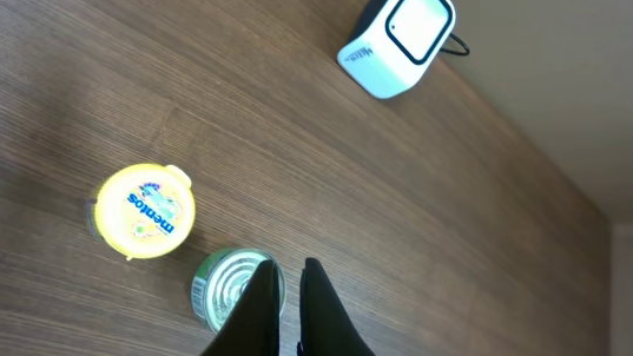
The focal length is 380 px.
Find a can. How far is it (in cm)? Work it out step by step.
Location: (226, 268)
Opposite edges: (196, 313), (248, 249)
Apparent size = √((248 - 196)² + (313 - 249)²) = 82 px
True size ≈ 6.4 cm
Depth = focal length · true size / apparent size = 380 · 6.4 / 82 = 29.7 cm
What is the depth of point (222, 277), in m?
0.300
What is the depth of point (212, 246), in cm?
33.7
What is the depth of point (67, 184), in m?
0.283
